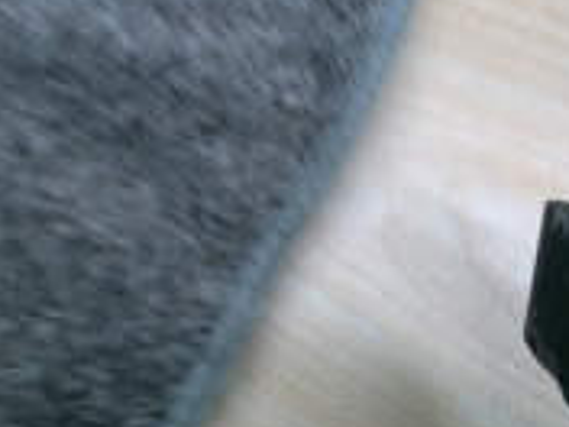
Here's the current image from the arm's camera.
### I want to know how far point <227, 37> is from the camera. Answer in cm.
Roughly 14 centimetres from the viewpoint.

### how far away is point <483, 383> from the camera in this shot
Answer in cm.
Roughly 12 centimetres.

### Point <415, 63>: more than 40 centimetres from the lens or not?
No.

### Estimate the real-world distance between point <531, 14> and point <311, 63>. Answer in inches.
2 inches or so.

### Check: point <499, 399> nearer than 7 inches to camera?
Yes.

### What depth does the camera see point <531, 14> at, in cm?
16 centimetres, roughly.

